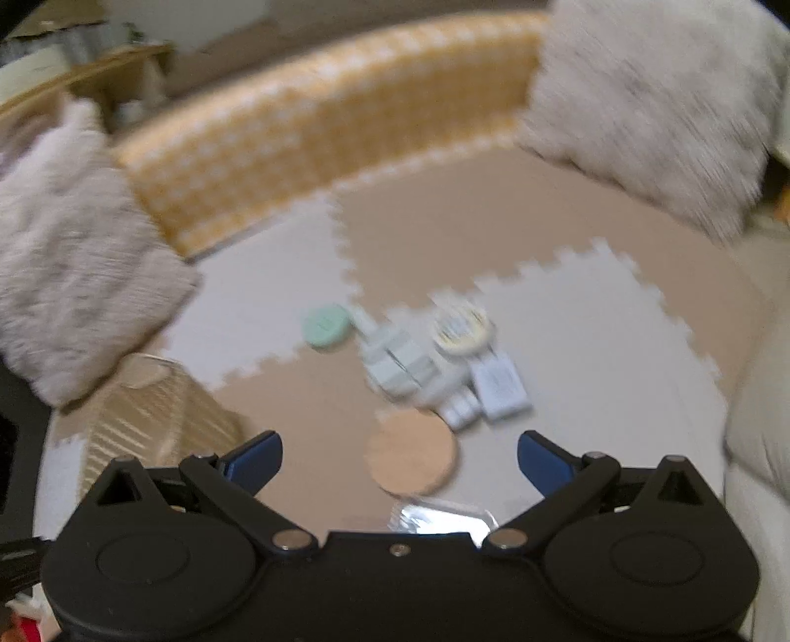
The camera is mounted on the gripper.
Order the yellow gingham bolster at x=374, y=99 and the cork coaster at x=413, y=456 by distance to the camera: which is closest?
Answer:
In this photo, of the yellow gingham bolster at x=374, y=99 and the cork coaster at x=413, y=456, the one closer to the camera is the cork coaster.
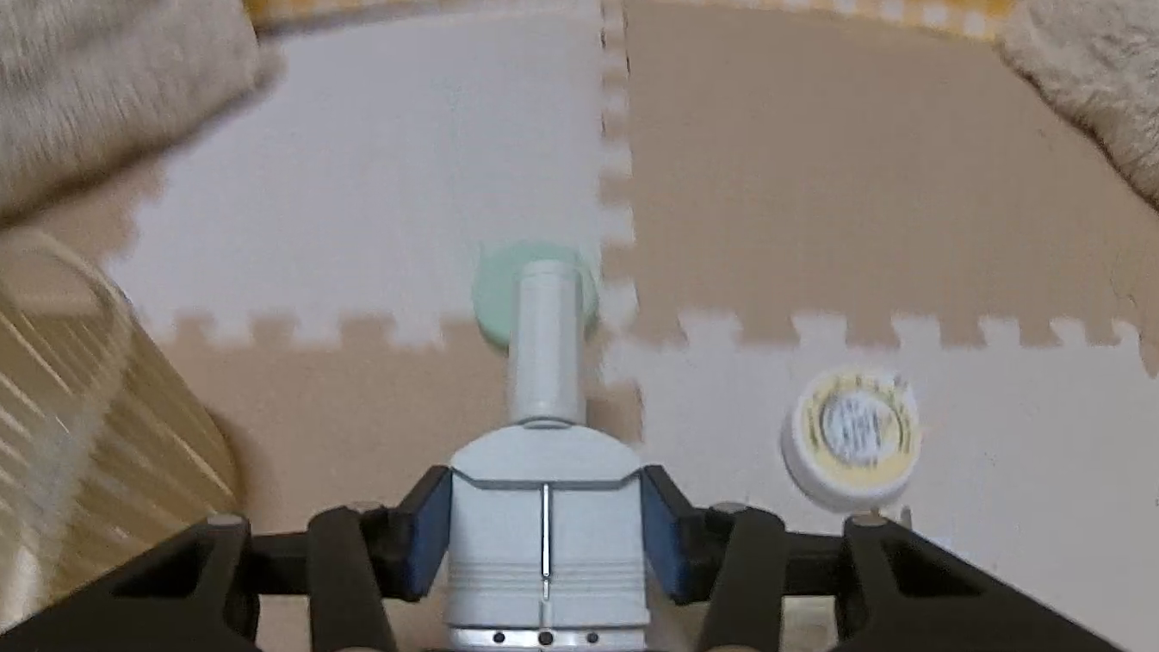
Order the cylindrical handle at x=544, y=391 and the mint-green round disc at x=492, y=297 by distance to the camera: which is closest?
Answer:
In this photo, of the cylindrical handle at x=544, y=391 and the mint-green round disc at x=492, y=297, the one closer to the camera is the cylindrical handle.
